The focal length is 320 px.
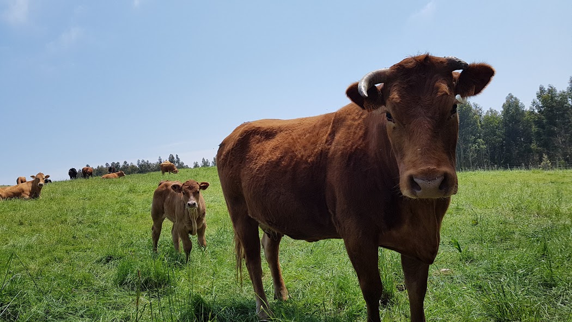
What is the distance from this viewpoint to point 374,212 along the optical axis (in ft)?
8.47

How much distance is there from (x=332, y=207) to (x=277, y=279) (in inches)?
79.1

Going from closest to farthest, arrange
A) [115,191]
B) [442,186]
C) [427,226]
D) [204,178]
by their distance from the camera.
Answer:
[442,186]
[427,226]
[115,191]
[204,178]

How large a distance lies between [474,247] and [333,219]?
11.4 feet

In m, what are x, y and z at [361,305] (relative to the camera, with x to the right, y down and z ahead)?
(0.82, 1.57, 3.44)

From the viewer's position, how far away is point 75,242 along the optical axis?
8617 millimetres

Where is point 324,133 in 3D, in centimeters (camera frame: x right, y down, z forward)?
(41, -29, 330)

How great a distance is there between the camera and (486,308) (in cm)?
289

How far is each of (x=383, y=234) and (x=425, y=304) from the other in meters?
1.38

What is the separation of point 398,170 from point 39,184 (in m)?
21.3

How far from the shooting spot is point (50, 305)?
149 inches

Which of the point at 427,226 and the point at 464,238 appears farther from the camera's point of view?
the point at 464,238

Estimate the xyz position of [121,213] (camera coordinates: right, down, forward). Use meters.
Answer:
(-6.49, 2.07, 12.50)

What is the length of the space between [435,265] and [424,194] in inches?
126

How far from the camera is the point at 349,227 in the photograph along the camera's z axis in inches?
105

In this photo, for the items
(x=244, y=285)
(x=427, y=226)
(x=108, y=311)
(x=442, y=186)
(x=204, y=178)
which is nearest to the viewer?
(x=442, y=186)

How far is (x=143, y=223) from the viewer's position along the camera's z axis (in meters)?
10.9

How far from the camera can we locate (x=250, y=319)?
142 inches

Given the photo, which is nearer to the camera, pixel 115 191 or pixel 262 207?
pixel 262 207

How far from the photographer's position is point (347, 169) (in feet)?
9.10

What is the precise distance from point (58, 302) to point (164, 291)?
1236mm

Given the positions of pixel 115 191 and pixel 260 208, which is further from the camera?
pixel 115 191

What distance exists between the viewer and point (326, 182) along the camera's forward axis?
119 inches
